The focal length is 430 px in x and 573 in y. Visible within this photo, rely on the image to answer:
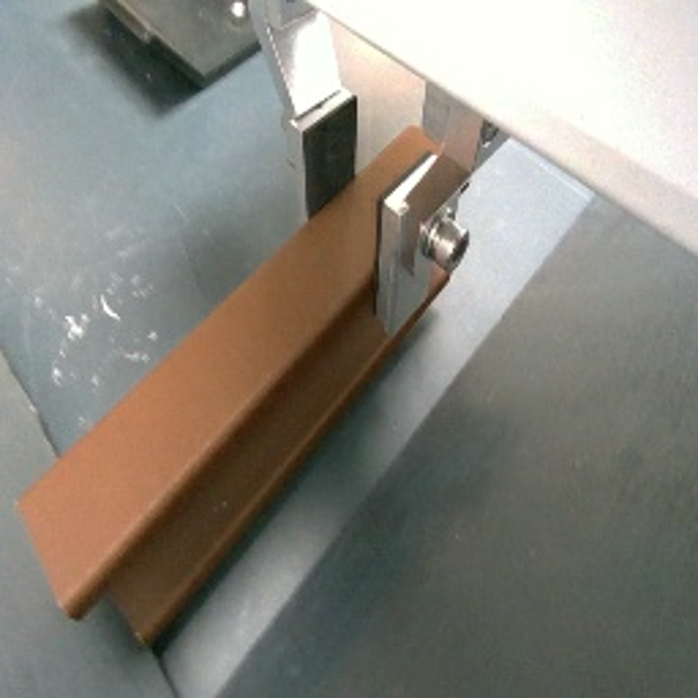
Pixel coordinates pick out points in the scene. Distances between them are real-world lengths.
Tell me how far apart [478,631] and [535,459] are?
0.041 meters

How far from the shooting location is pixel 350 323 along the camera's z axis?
0.442 feet

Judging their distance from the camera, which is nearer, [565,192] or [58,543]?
[58,543]

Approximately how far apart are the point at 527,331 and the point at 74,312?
19.7 cm

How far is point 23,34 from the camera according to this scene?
287 mm

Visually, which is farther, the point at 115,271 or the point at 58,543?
the point at 115,271

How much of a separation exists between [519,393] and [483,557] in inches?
2.01

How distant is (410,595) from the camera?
10.9cm

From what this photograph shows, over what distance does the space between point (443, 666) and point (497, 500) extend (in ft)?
0.121

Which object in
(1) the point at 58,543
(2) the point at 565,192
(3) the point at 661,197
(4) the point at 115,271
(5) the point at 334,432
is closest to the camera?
(3) the point at 661,197

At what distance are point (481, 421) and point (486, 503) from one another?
0.101 ft

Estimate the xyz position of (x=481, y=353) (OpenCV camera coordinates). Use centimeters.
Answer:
(5.7, 0.1, 17.2)

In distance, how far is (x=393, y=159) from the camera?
14.4 cm

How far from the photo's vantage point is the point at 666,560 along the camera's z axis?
7.8cm

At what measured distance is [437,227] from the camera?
0.359 ft

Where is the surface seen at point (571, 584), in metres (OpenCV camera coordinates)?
(0.047, 0.036, 0.086)

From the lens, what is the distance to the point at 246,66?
273 mm

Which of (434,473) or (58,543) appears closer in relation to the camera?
(58,543)

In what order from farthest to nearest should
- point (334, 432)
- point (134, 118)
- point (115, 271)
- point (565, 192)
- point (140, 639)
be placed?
point (134, 118)
point (565, 192)
point (115, 271)
point (334, 432)
point (140, 639)

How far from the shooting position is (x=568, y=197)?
22.5 centimetres

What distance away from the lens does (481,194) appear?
0.741 ft

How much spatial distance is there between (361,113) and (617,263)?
0.156 metres

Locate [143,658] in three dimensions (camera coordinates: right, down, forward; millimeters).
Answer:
(-60, 71, 129)
